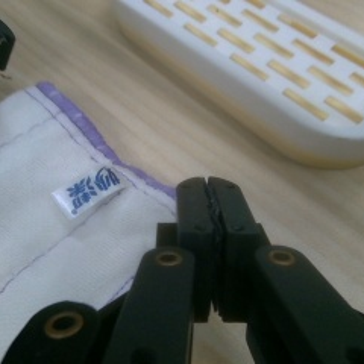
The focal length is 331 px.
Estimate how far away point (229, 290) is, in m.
0.076
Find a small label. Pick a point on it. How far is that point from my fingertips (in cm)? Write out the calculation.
Where the fingertips would meet: pixel (199, 201), depth: about 11.2 cm
Small label: pixel (87, 188), depth: about 11.6 cm
Ahead = object depth - fingertip depth = 11.6 - 11.2 = 0.4 cm
Right of the fingertips: about -3.9 cm
Down from the fingertips: about -0.4 cm
Distance = sqrt(ahead^2 + right^2 + down^2) = sqrt(0.4^2 + (-3.9)^2 + (-0.4)^2) = 3.9 cm
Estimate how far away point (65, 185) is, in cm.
12.3
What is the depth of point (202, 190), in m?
0.093
